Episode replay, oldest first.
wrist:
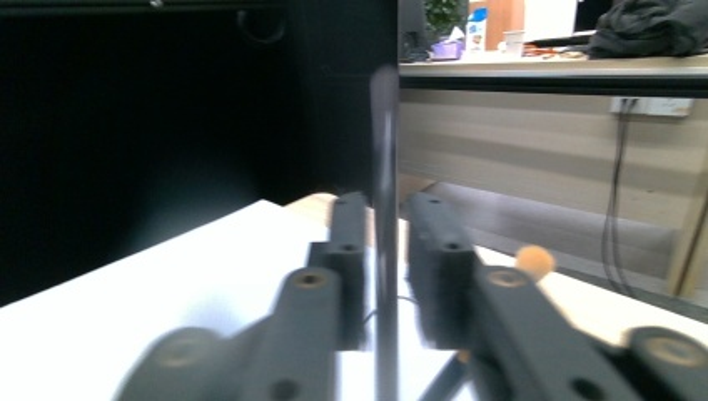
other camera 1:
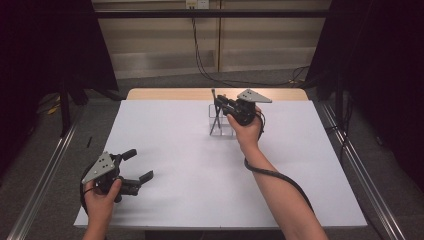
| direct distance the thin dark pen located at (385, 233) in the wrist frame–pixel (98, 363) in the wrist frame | 12 inches |
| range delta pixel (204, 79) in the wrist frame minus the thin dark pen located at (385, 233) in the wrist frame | 45 inches |
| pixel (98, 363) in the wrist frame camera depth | 11 inches |
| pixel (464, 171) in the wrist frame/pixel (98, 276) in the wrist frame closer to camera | pixel (98, 276) in the wrist frame |
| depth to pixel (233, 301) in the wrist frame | 13 inches |
